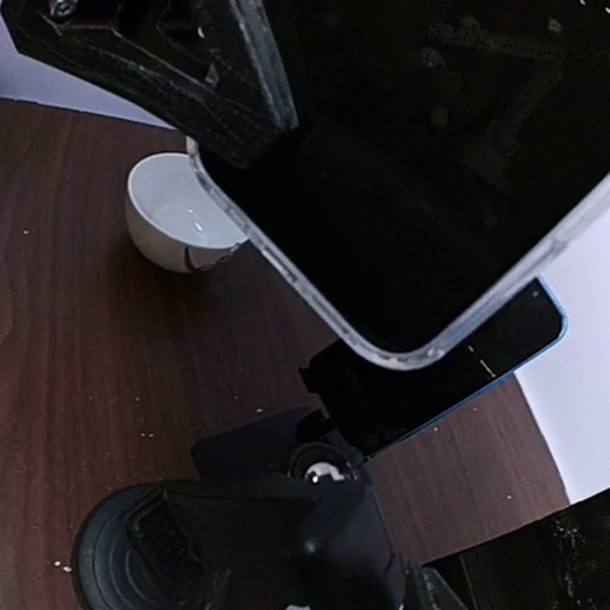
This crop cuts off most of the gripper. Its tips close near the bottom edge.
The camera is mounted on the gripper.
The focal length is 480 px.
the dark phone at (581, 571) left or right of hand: Right.
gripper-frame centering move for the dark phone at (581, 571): 0.14 m right / 0.11 m down.
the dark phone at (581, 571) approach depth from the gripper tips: 0.08 m.
